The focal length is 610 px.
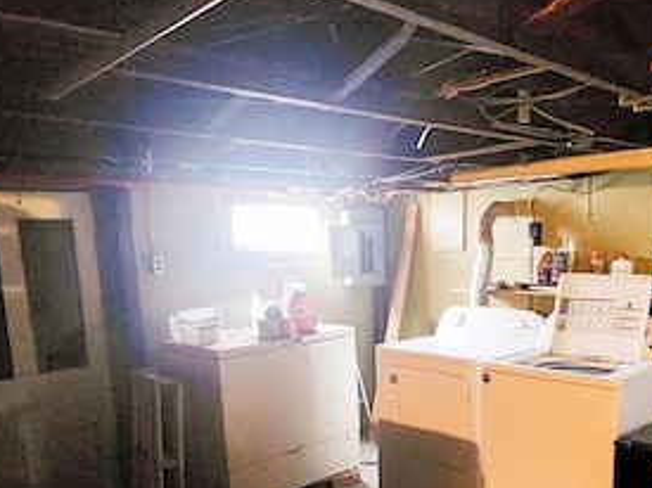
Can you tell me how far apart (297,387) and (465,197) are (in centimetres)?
182

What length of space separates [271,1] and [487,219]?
8.21 ft

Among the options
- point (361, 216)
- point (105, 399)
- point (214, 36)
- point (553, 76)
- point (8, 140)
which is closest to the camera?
point (214, 36)

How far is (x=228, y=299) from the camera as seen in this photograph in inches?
165

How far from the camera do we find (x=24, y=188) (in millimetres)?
3414

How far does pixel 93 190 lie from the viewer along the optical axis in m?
3.69

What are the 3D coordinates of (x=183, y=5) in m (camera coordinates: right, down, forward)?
(-0.29, -0.49, 1.43)

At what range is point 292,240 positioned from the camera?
465 centimetres

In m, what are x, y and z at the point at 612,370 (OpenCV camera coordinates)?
(1.40, 0.62, 2.76)

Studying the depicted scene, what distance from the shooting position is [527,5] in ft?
5.20

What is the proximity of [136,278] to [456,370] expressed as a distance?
1.98 m

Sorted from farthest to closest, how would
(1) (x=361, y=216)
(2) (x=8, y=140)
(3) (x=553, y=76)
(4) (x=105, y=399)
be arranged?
1. (1) (x=361, y=216)
2. (4) (x=105, y=399)
3. (2) (x=8, y=140)
4. (3) (x=553, y=76)

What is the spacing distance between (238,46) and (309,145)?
110 centimetres

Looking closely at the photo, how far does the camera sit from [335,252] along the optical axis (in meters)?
4.66

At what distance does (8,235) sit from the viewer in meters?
3.42

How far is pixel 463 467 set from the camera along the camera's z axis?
3095 millimetres

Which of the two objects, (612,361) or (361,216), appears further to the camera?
(361,216)

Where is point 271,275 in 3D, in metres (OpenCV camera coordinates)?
(-0.37, 0.27, 4.42)

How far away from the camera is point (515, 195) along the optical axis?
400 centimetres

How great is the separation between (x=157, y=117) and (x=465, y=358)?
1.89 m

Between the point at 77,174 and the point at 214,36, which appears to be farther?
the point at 77,174

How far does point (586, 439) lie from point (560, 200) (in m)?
1.66

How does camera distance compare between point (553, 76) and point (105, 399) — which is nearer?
point (553, 76)
